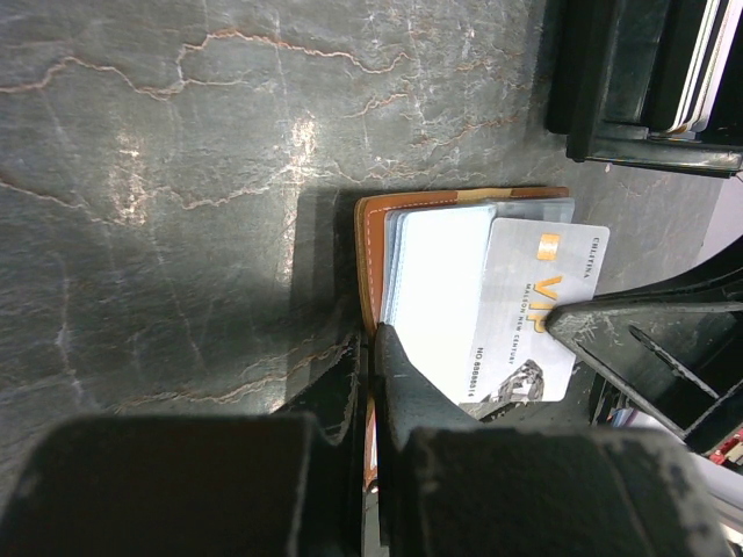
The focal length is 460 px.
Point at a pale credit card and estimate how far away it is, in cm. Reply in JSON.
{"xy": [542, 266], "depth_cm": 19.1}
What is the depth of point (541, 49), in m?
0.195
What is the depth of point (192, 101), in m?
0.100
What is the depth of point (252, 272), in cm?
12.4
